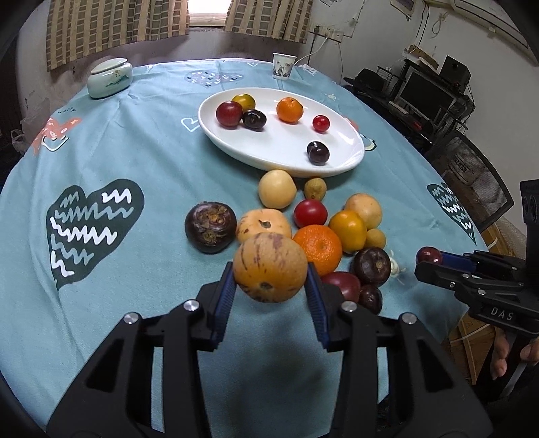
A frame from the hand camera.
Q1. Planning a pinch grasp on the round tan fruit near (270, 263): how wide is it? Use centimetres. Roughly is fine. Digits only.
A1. 4

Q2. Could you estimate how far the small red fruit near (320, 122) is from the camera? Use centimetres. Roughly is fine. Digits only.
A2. 32

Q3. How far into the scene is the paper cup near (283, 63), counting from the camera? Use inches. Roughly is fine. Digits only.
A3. 19

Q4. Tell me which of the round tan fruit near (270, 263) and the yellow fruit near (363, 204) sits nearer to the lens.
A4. round tan fruit

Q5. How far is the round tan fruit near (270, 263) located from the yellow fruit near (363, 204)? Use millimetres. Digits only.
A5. 151

